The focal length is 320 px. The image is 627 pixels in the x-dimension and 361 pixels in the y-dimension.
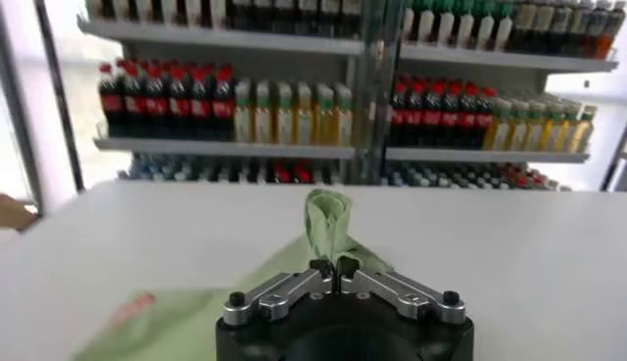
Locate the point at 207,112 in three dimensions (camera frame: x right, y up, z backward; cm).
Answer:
(-36.3, 25.0, -109.9)

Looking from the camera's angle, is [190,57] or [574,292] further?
[190,57]

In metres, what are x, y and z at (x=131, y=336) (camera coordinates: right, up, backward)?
(-0.162, -0.134, -0.285)

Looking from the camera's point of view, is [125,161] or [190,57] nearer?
[190,57]

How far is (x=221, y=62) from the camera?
1.32 metres

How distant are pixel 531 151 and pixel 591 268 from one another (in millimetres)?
984

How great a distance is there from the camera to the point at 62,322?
1.038ft

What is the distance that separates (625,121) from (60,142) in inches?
124.93

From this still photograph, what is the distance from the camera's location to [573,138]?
4.239 feet

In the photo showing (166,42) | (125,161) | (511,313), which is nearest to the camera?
(511,313)

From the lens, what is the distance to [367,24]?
41.24 inches

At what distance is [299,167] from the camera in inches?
51.39

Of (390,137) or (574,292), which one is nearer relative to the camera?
(574,292)

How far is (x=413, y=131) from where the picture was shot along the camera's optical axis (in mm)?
1224

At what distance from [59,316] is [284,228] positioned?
0.942 feet

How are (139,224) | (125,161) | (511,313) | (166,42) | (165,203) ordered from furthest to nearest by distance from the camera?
(125,161) > (166,42) > (165,203) > (139,224) > (511,313)

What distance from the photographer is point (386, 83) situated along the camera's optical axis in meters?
1.02

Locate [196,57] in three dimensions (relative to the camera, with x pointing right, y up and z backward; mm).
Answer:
(-481, 525, -1318)

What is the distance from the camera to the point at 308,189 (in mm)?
645

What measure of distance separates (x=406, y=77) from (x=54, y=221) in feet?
4.39

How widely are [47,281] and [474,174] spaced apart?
4.941 feet

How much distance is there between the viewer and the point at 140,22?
101.2 centimetres

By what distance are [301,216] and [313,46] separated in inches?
28.46
